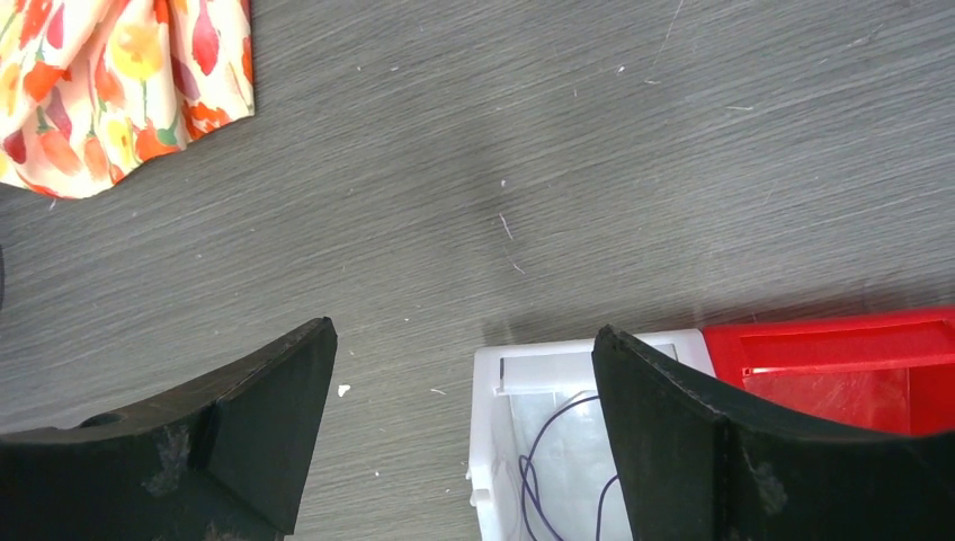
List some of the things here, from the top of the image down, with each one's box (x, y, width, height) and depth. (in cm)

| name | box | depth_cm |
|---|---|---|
| floral fabric cloth | [0, 0, 253, 198] | 28.8 |
| red plastic bin | [703, 307, 252, 128] | 26.1 |
| white plastic bin | [467, 329, 246, 212] | 25.7 |
| dark purple cord | [519, 396, 99, 145] | 30.8 |

